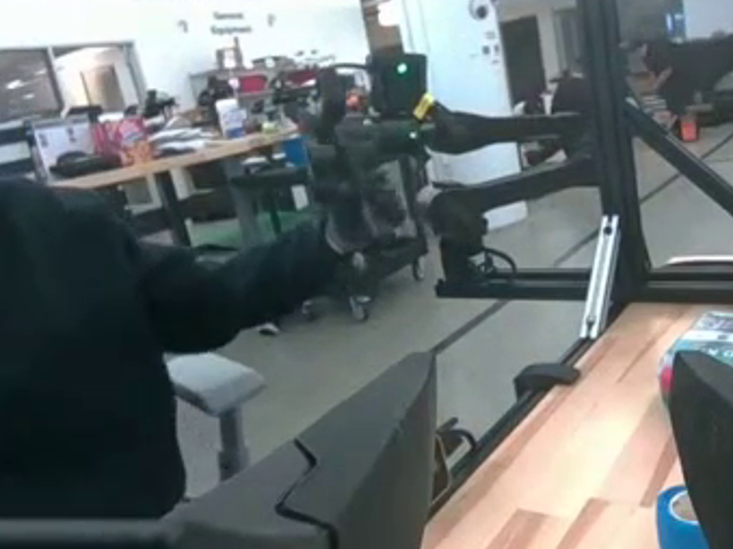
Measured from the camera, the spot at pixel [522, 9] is 417.0 cm away.
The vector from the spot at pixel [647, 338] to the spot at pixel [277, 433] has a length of 189.3 cm.
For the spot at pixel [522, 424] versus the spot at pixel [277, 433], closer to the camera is the spot at pixel [522, 424].
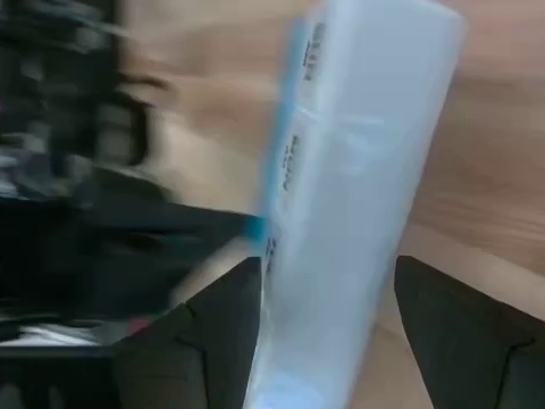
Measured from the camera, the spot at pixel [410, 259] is 9.8 cm away.
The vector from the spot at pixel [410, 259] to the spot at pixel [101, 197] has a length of 16.6 cm.
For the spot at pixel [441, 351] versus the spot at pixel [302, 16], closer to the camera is the spot at pixel [441, 351].
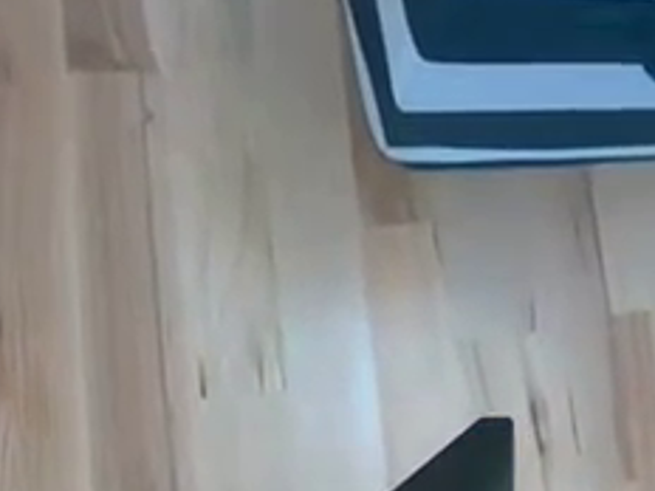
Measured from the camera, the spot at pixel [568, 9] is 29.0 cm away.
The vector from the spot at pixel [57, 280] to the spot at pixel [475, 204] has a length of 20.7 cm.
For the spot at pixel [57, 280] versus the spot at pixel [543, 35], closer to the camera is the spot at pixel [543, 35].
